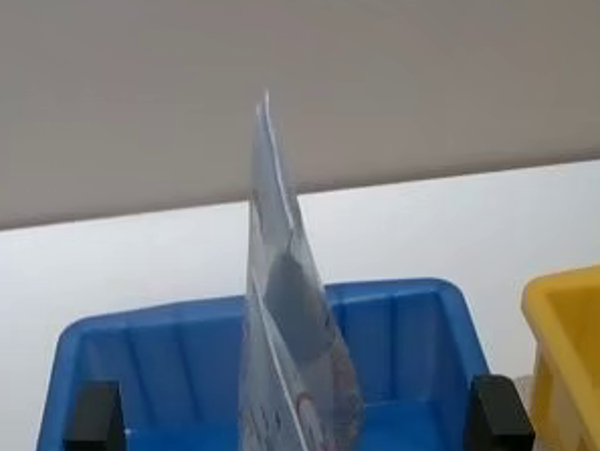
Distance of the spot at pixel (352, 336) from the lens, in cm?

About 38.9 cm

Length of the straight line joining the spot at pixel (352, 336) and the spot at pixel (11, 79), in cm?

About 26.6 cm

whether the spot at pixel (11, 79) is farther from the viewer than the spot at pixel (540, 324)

Yes

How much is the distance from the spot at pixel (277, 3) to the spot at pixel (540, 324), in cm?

About 25.6 cm

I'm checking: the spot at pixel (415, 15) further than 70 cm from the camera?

No

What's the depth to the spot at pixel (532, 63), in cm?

About 54.7 cm

